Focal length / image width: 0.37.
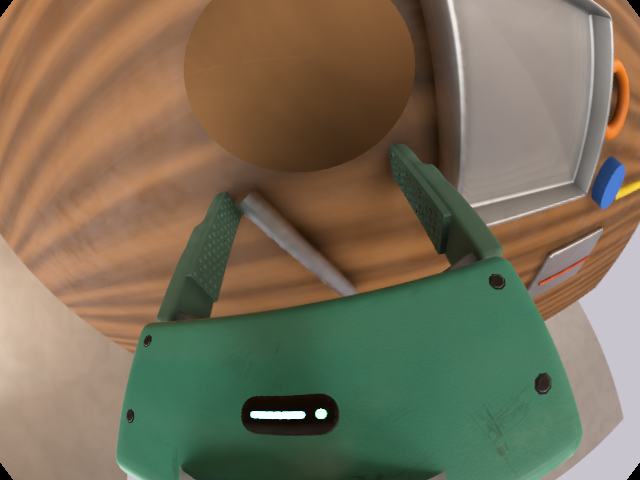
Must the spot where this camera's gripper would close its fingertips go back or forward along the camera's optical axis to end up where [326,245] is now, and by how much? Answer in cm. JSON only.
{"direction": "forward", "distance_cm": 3.9}

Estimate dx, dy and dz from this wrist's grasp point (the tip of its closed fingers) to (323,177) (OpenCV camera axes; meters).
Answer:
(0.009, -0.002, -0.001)

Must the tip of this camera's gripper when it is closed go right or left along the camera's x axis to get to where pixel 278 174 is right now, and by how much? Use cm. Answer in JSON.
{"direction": "left", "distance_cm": 1.8}

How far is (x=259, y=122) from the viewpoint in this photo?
92 mm

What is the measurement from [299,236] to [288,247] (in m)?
0.01

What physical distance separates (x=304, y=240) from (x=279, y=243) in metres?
0.02

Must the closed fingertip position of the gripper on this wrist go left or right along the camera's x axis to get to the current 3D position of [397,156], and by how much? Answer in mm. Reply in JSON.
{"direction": "right", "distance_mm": 48}

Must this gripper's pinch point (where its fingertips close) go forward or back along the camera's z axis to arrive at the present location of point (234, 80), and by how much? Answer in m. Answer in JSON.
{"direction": "back", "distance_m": 0.064}

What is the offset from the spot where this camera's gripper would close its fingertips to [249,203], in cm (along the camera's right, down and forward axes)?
(-3.5, 1.5, -0.9)

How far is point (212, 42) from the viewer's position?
6.4 centimetres

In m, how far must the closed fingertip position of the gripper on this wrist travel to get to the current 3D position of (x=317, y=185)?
0.006

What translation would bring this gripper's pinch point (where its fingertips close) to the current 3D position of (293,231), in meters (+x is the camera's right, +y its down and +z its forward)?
(-0.011, 0.031, 0.014)

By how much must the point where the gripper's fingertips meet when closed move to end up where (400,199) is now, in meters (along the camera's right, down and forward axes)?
(0.063, 0.008, 0.013)

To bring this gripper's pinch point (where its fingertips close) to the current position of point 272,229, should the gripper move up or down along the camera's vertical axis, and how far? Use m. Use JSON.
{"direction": "down", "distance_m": 0.030}

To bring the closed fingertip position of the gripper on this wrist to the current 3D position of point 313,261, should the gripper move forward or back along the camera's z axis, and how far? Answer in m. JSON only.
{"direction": "forward", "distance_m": 0.029}

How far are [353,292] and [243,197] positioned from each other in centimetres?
12.5

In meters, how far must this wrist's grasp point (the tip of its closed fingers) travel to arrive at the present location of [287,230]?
0.04

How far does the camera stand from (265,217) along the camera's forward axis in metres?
0.14

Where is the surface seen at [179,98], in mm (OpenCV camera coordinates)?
(-78, -78, 97)

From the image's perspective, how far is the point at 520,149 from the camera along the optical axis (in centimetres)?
11.8
